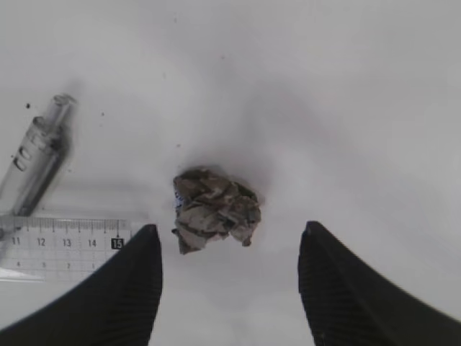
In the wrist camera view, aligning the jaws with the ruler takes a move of 77 millimeters to the left and 22 millimeters down.
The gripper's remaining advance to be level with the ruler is 22 millimeters.
